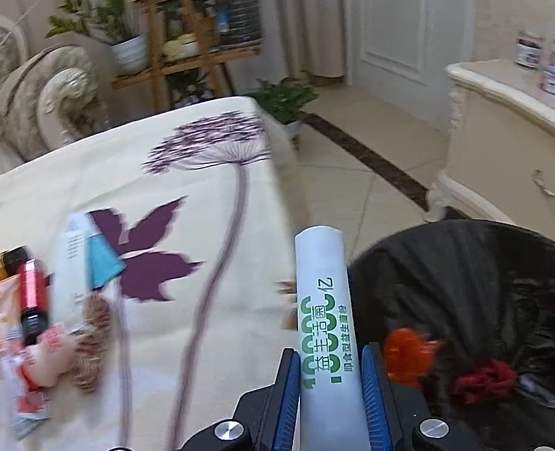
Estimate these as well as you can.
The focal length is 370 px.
Is the point at (x=326, y=416) nearer to the point the photo was taken from than the black bag located at (x=536, y=298)?
Answer: yep
Between the white tube located at (x=75, y=256) and the plant stand located at (x=181, y=26), which is further from where the shot was taken?
Answer: the plant stand
Length of the straight line joining the red bottle located at (x=31, y=295) and the white tube located at (x=75, y=256)?
Answer: approx. 4.3 cm
From the camera's point of view, is the point at (x=464, y=87) or the point at (x=337, y=7) farther away?
Answer: the point at (x=337, y=7)
I'd like the distance from the camera to the red bottle located at (x=31, y=295).
Answer: approx. 20.2 cm
Is the point at (x=235, y=363) out past 30 cm from the camera?
Answer: nope
If I'm looking through this camera, how far away is the point at (x=144, y=20)?
Answer: approx. 119.4 cm
